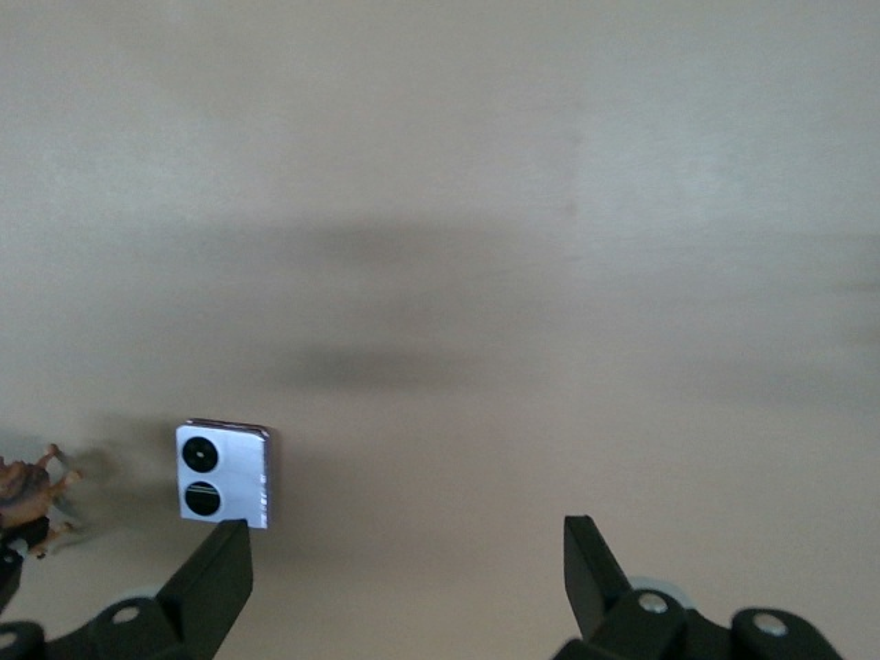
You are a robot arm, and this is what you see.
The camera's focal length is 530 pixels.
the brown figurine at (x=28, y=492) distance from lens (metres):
0.427
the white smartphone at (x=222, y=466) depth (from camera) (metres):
0.423
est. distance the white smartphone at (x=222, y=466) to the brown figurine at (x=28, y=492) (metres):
0.161
